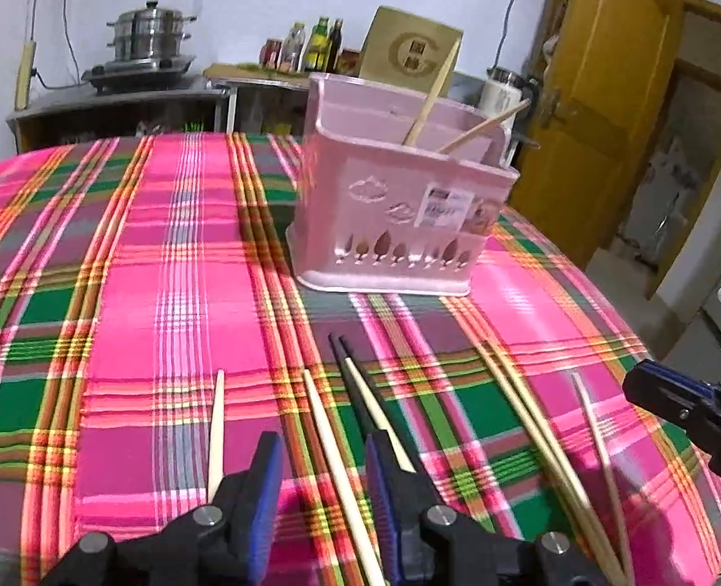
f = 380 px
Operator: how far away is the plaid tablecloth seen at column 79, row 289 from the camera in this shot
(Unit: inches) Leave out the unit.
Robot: 8.4
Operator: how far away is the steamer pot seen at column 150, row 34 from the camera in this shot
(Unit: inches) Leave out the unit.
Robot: 34.7
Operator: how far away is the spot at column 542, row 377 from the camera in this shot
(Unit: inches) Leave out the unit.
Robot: 10.1
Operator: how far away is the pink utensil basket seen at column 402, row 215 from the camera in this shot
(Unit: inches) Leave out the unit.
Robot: 10.0
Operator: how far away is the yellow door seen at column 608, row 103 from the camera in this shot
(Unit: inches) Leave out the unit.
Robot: 51.9
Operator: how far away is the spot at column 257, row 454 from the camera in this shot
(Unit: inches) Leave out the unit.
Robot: 3.9
